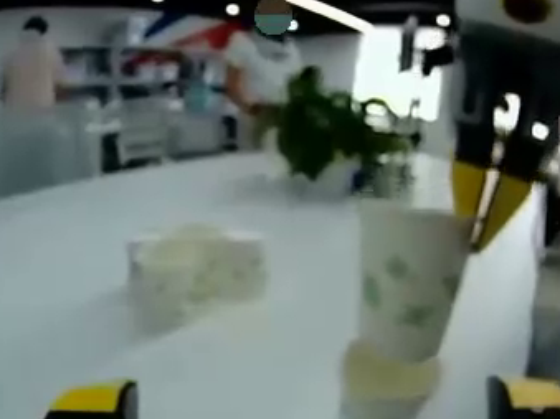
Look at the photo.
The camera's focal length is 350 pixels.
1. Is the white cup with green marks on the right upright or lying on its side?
The cup is upright.
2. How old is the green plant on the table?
I can't tell the plant's age from the photo.
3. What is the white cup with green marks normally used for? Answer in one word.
Drinking
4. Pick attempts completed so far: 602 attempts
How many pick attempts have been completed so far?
602 attempts
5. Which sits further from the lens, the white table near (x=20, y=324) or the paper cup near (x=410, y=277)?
The white table
